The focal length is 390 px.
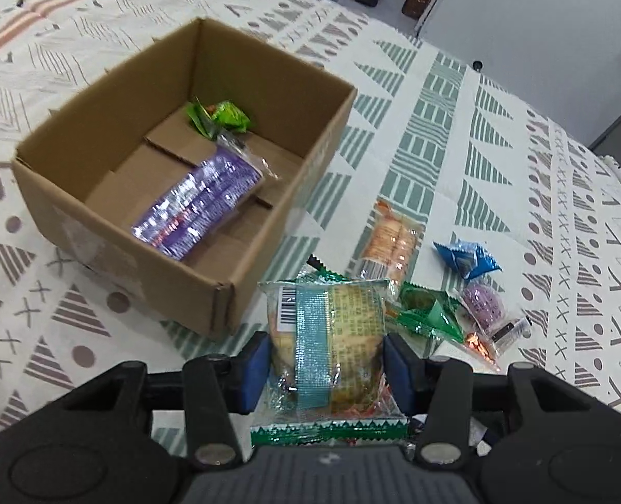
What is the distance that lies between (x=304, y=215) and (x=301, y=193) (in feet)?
0.240

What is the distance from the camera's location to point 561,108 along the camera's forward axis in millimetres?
1284

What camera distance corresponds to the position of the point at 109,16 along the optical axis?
395 mm

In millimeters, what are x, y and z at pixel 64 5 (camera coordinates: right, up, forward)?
(-368, 360, 391)

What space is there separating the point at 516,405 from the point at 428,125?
0.417 m

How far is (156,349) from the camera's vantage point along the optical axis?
233 millimetres

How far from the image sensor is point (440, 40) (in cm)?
133.4

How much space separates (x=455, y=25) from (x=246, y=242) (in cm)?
145.6

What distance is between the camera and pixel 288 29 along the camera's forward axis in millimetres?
474

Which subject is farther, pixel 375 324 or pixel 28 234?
pixel 28 234

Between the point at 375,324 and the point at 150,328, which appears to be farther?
the point at 150,328

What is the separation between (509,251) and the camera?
1.197ft

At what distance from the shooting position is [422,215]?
0.351 m

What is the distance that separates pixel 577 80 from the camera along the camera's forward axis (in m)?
1.155

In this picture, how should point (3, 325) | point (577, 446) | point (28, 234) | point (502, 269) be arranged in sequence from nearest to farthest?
point (577, 446) → point (3, 325) → point (28, 234) → point (502, 269)

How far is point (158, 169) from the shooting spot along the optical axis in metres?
0.288

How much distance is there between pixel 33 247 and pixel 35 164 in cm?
8.7

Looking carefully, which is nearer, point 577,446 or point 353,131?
point 577,446

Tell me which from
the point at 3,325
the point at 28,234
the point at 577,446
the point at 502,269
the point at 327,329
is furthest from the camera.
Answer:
the point at 502,269

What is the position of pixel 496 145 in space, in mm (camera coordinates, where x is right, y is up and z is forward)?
(247, 142, 456)

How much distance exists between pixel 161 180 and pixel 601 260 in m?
0.521

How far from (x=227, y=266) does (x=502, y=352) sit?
0.763ft

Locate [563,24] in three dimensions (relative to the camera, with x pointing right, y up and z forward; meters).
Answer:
(0.935, 0.859, 1.015)
